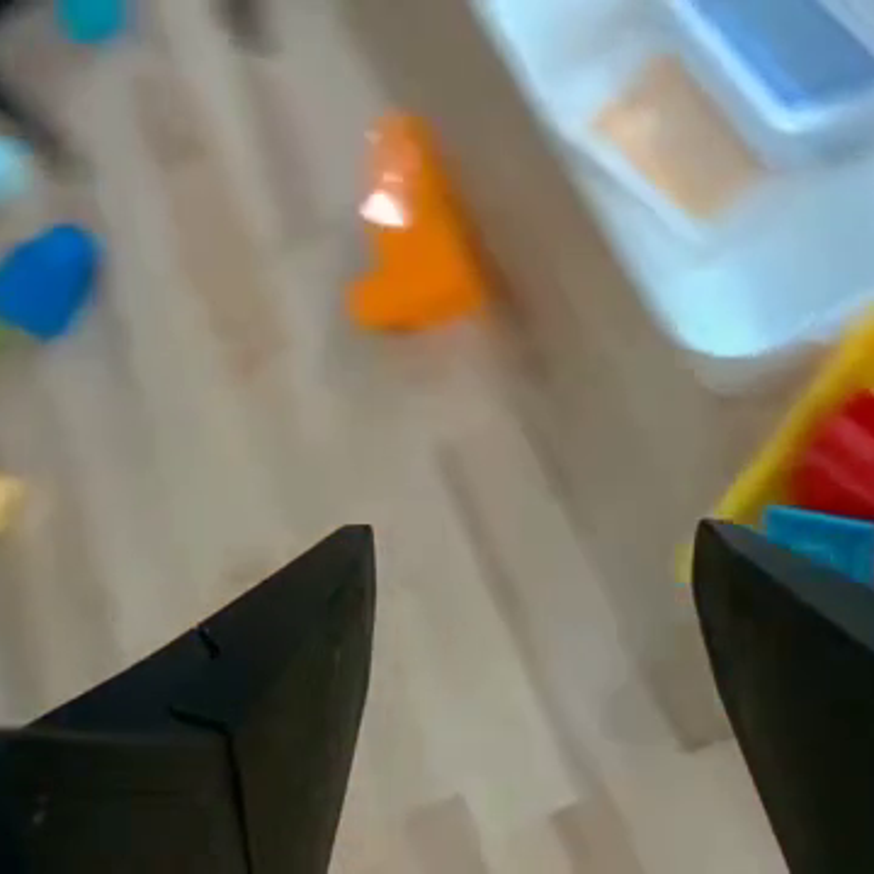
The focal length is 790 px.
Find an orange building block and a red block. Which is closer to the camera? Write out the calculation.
Orange building block: at (418, 290), depth: about 33.7 cm
Red block: at (855, 481), depth: about 24.3 cm
Compare the depths: 24.3 < 33.7
Answer: red block
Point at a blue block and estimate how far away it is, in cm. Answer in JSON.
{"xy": [833, 542], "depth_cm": 24.1}
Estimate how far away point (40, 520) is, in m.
0.409
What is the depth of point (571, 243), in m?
0.355
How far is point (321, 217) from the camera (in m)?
0.400
